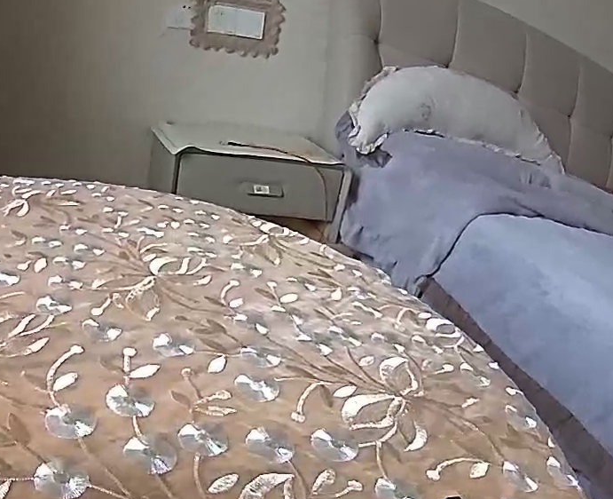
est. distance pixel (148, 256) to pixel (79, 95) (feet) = 4.0
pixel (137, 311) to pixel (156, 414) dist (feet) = 0.3
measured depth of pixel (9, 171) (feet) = 4.6
